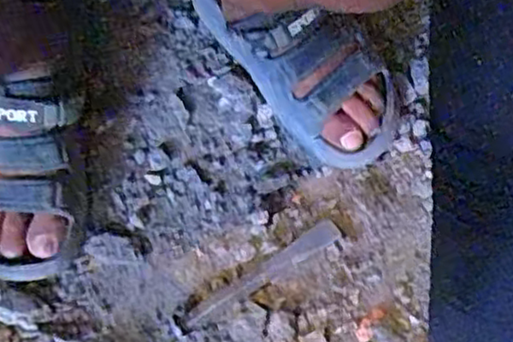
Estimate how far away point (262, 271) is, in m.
0.609
